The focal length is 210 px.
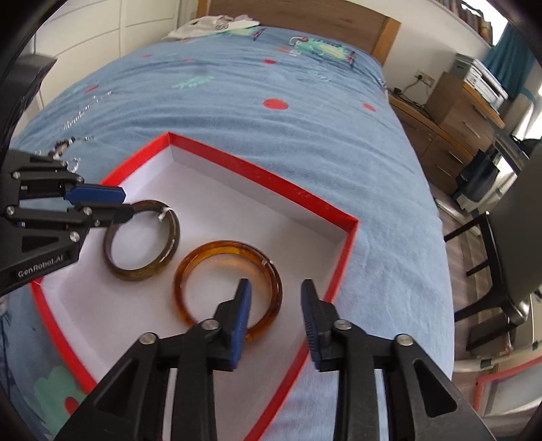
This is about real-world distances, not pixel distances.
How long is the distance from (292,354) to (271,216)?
0.371 ft

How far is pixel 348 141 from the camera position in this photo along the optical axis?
11.21 inches

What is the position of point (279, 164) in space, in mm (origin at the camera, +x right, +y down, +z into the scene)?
(4, -74, 222)

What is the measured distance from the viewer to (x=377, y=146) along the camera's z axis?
309 mm

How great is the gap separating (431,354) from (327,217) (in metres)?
0.177

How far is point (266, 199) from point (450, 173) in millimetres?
1674

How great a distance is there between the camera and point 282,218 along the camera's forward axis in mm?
181

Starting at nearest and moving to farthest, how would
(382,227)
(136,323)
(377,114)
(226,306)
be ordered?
1. (226,306)
2. (136,323)
3. (382,227)
4. (377,114)

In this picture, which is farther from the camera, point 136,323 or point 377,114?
point 377,114

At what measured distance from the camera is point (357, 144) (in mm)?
286

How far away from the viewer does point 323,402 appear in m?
0.107

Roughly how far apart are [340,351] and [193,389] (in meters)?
0.053

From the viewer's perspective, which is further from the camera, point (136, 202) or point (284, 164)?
point (284, 164)

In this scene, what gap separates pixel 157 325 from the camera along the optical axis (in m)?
0.122

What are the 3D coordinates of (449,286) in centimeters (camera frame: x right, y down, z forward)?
(22.7, 7.3, 19.7)

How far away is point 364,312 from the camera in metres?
0.149

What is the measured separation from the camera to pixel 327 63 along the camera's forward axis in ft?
2.383
